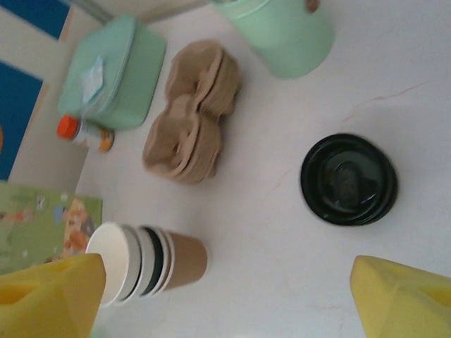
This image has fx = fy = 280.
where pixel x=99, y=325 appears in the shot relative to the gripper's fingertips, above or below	below
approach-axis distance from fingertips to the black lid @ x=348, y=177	18 cm
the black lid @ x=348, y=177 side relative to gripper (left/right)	right
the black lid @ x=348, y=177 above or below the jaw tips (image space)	above
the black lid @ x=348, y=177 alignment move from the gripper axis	right 12 cm; down 6 cm
